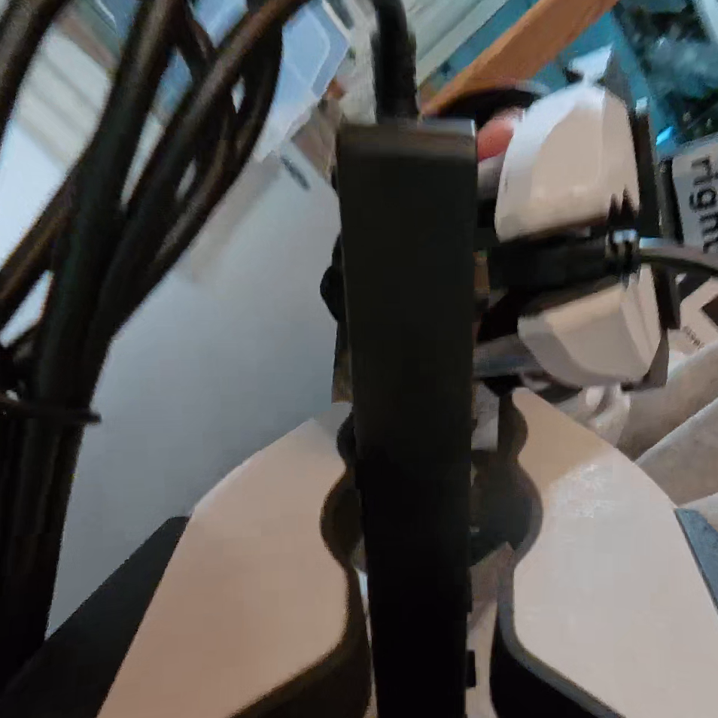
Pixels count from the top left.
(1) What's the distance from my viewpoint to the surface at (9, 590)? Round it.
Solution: 8 cm
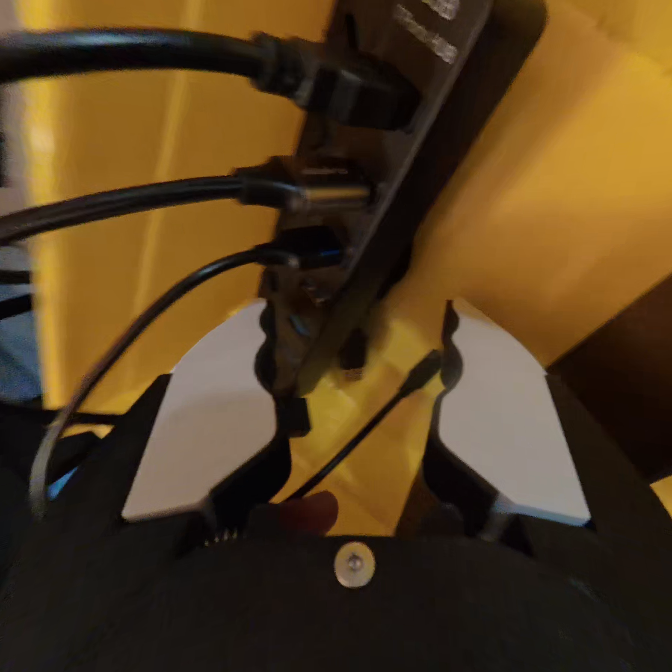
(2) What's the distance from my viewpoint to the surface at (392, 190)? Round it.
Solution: 9 cm
